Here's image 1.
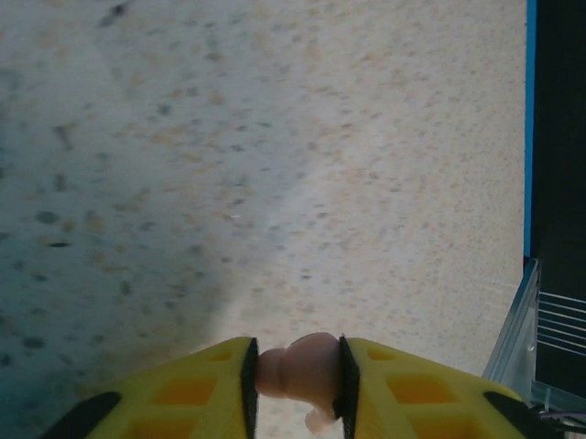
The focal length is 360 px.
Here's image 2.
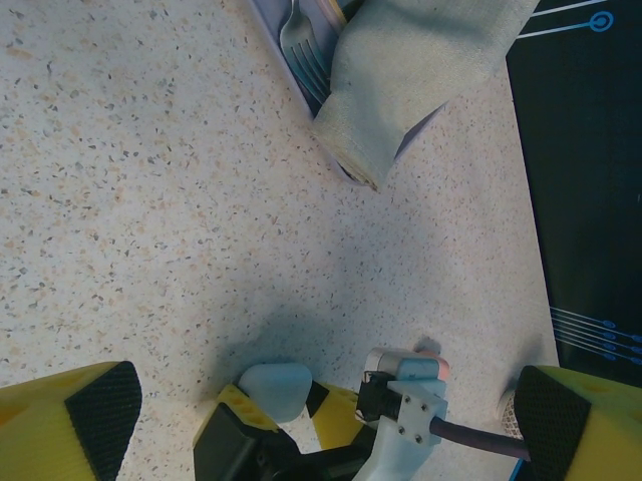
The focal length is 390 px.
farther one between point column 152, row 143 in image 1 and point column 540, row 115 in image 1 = Point column 540, row 115 in image 1.
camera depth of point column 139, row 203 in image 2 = 20.2 centimetres.
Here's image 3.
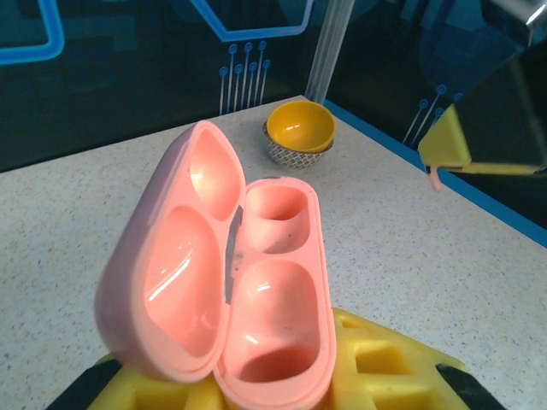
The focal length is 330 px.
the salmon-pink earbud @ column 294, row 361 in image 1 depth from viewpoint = 8.5 centimetres.
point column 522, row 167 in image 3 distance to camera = 17.3 centimetres.
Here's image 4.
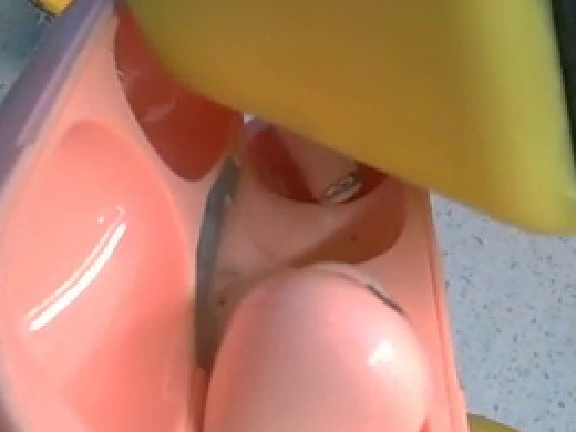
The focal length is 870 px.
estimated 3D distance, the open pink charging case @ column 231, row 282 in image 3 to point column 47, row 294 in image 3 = 36.7 centimetres.
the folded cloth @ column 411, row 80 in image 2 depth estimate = 26.8 centimetres.
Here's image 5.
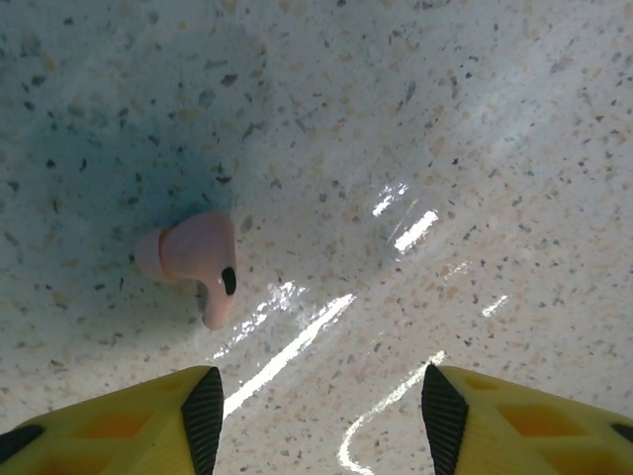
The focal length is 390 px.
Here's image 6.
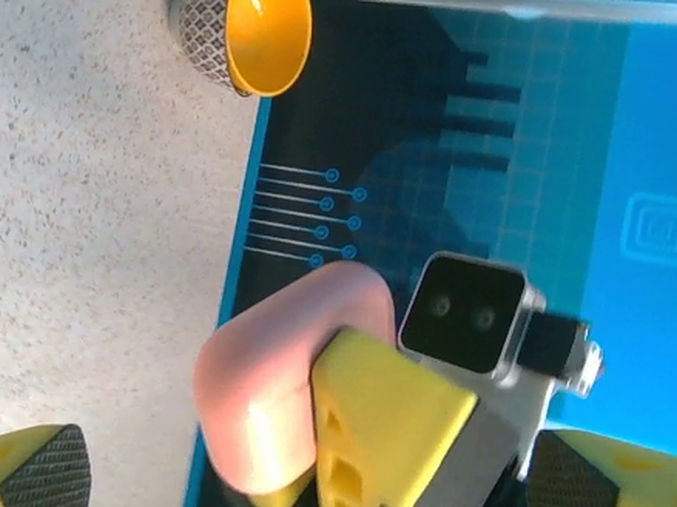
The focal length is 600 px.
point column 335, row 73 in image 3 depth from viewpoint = 79.5 centimetres.
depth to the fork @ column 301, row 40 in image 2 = 23.2 centimetres.
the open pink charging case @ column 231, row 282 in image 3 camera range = 6.7 centimetres.
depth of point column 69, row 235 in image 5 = 8.8 centimetres.
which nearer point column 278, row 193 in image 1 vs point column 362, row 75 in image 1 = Point column 278, row 193 in image 1.
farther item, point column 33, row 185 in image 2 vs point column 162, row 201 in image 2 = Point column 162, row 201 in image 2.
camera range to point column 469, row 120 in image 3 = 18.3 centimetres.
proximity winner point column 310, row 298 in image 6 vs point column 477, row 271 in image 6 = Point column 310, row 298 in image 6.
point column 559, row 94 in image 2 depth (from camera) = 41.0 centimetres.
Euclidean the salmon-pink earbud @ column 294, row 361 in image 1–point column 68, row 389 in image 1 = 4.9 centimetres.
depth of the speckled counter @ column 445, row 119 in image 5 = 10.3 centimetres.
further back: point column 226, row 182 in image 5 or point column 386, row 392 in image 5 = Point column 386, row 392 in image 5.
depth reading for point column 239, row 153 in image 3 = 58.6 centimetres.
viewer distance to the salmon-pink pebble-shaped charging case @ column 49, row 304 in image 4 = 5.5 centimetres.
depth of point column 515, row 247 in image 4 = 50.6 centimetres.
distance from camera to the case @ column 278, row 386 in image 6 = 12.9 centimetres.
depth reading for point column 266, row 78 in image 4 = 6.6 centimetres.
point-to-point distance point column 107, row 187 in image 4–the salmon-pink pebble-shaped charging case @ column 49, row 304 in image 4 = 1.2 centimetres.
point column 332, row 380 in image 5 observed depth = 12.4 centimetres.
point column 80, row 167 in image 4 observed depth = 6.2 centimetres.
